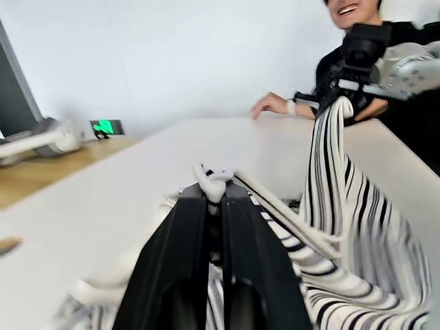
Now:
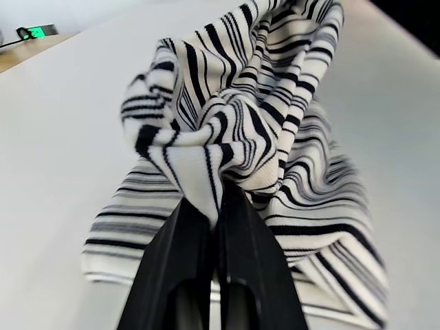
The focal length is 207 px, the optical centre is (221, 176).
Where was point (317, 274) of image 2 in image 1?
out of view
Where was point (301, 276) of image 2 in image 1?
out of view
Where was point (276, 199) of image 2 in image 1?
out of view
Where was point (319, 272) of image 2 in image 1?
out of view
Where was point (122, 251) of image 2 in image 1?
out of view
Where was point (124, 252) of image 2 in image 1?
out of view
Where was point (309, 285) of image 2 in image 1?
out of view
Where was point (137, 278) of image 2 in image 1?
on the gripper
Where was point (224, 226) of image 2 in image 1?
on the gripper
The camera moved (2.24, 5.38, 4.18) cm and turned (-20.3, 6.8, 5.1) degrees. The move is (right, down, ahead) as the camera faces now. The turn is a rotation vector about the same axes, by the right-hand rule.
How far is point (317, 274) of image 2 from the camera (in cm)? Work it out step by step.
In image 1: out of view, so can't triangulate
Depth by eye: about 8.8 cm
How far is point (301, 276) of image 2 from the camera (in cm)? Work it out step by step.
In image 1: out of view, so can't triangulate
Depth by eye: about 9.0 cm
